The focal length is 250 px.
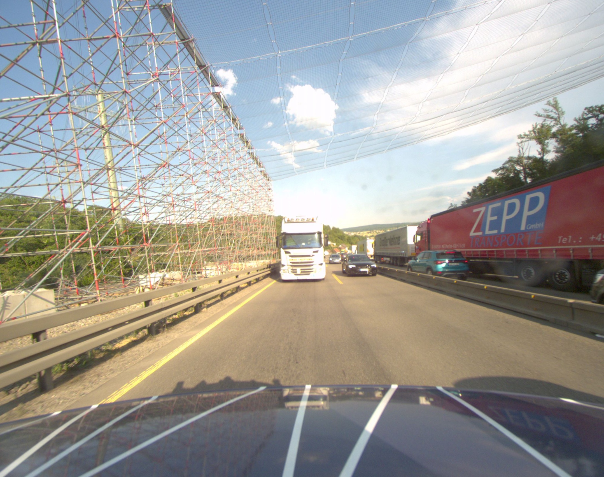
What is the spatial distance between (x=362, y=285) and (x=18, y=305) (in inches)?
464

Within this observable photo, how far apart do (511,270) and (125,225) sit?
20323mm

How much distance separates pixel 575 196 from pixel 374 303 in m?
7.23

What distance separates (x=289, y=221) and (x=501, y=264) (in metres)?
10.2

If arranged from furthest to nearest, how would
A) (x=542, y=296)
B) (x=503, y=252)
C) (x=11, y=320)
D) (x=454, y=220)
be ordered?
1. (x=454, y=220)
2. (x=503, y=252)
3. (x=542, y=296)
4. (x=11, y=320)

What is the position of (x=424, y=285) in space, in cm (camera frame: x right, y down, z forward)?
(525, 200, 1062)

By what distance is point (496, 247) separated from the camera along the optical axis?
37.3ft

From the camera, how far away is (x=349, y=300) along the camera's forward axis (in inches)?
345

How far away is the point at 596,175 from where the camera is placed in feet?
24.4

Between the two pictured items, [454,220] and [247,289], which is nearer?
[247,289]

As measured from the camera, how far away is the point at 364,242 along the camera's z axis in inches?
1877

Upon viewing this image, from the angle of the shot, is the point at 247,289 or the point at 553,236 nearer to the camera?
the point at 553,236

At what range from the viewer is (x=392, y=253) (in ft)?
92.8

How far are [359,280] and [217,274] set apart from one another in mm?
12222

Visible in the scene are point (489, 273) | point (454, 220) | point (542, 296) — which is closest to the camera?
point (542, 296)

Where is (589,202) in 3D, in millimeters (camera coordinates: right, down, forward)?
(8684, -1066, 7583)

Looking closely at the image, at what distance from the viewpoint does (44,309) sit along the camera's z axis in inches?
286

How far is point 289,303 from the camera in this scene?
865cm

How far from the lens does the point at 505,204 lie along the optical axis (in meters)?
10.9

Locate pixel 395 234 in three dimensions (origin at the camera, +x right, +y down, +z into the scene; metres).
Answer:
(10.07, -0.40, 27.24)

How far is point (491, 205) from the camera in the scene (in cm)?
1180

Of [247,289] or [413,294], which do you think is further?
[247,289]

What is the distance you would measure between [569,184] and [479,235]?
15.2ft
